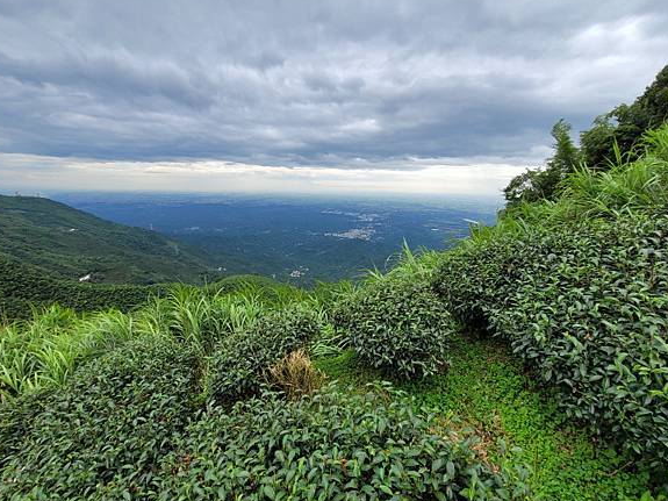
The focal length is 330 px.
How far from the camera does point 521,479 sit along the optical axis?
1.69 m

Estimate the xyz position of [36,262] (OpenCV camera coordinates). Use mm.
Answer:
(-64387, 2550, 71993)

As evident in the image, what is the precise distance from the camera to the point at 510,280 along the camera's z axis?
3.54 metres

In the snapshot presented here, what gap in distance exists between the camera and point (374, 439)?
1.98 metres

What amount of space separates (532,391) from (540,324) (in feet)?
2.55

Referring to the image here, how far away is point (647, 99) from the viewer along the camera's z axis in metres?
9.15

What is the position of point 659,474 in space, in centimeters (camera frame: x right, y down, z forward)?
(196, 135, 202)

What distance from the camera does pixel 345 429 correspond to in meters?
2.04

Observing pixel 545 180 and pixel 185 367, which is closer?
pixel 185 367

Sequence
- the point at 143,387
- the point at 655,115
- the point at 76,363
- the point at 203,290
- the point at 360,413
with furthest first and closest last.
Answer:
the point at 655,115 > the point at 203,290 > the point at 76,363 > the point at 143,387 > the point at 360,413

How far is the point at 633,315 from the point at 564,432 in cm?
104

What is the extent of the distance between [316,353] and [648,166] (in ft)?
15.3

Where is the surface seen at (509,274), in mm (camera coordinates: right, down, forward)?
(1904, 266, 3618)

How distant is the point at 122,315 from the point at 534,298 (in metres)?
5.90

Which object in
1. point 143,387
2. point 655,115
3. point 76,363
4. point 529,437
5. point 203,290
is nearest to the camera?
point 529,437

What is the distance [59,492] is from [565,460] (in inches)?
140

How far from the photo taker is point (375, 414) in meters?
2.11

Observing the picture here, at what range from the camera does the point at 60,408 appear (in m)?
3.33

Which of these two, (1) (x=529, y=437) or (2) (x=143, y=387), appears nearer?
(1) (x=529, y=437)

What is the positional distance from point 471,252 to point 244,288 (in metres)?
4.22

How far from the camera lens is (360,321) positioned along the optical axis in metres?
3.62

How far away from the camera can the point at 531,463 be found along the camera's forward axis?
95.4 inches

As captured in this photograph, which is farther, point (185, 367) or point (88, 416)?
point (185, 367)
